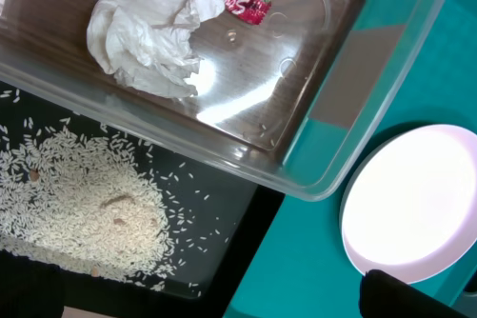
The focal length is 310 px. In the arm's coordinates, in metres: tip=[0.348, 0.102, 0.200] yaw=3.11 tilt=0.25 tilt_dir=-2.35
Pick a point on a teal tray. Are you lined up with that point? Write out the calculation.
Teal tray: pixel (294, 301)
Going straight down, the gripper lands at: (176, 150)
Error right in the picture ≈ 0.135 m
Error up in the picture ≈ -0.188 m
Picture right, in the arm's axes = (cos(yaw), sin(yaw)) = (cos(3.11), sin(3.11)) = (-1.000, 0.032)
Picture up, in the arm's axes = (-sin(yaw), cos(yaw)) = (-0.032, -1.000)
Move = error right × picture right + error up × picture up = 0.135 × (-1.000, 0.032) + (-0.188) × (-0.032, -1.000) = (-0.129, 0.192) m
Target = tip + move = (0.348, 0.102) + (-0.129, 0.192) = (0.219, 0.294) m
Length of the move = √((-0.129)² + 0.192²) = 0.231 m
Lined up (within 0.02 m)? 0.231 ≥ 0.02, so no
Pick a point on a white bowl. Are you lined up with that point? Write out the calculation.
White bowl: pixel (419, 199)
Going straight down, the gripper lands at: (176, 150)
Error right in the picture ≈ 0.273 m
Error up in the picture ≈ -0.064 m
Picture right, in the arm's axes = (cos(yaw), sin(yaw)) = (cos(3.11), sin(3.11)) = (-1.000, 0.032)
Picture up, in the arm's axes = (-sin(yaw), cos(yaw)) = (-0.032, -1.000)
Move = error right × picture right + error up × picture up = 0.273 × (-1.000, 0.032) + (-0.064) × (-0.032, -1.000) = (-0.271, 0.073) m
Target = tip + move = (0.348, 0.102) + (-0.271, 0.073) = (0.077, 0.175) m
Length of the move = √((-0.271)² + 0.073²) = 0.281 m
Lined up (within 0.02 m)? 0.281 ≥ 0.02, so no
